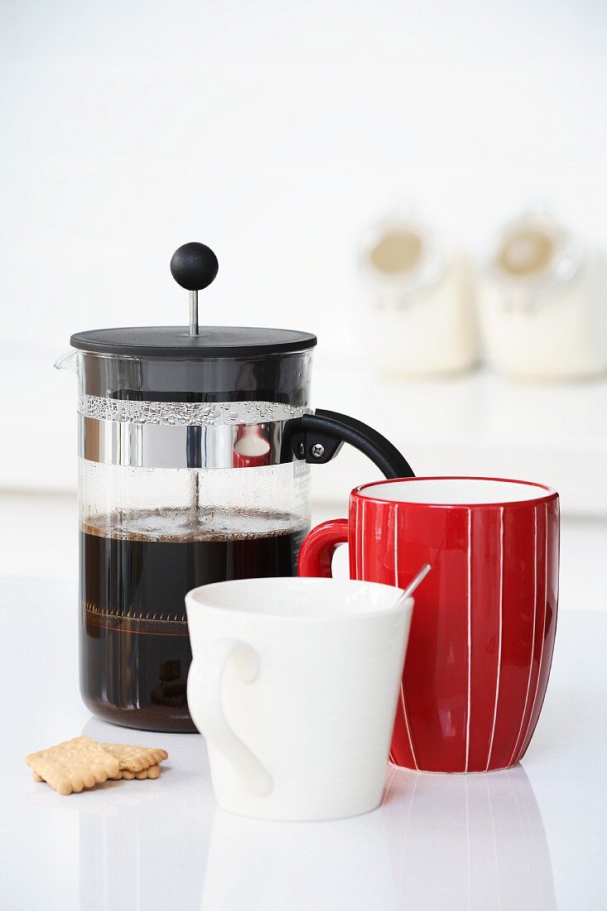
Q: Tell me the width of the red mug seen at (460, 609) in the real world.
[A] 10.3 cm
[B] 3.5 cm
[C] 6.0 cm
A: [A]
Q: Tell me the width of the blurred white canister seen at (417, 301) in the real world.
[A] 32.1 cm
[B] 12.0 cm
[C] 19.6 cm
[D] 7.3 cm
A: [B]
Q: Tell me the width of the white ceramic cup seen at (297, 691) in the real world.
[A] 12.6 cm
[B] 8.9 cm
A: [B]
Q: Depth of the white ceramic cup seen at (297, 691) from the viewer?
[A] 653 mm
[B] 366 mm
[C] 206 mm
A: [A]
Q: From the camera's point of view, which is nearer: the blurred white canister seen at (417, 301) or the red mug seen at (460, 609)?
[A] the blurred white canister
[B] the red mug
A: [B]
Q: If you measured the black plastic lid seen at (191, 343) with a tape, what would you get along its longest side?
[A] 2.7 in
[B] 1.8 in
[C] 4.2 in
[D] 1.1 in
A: [C]
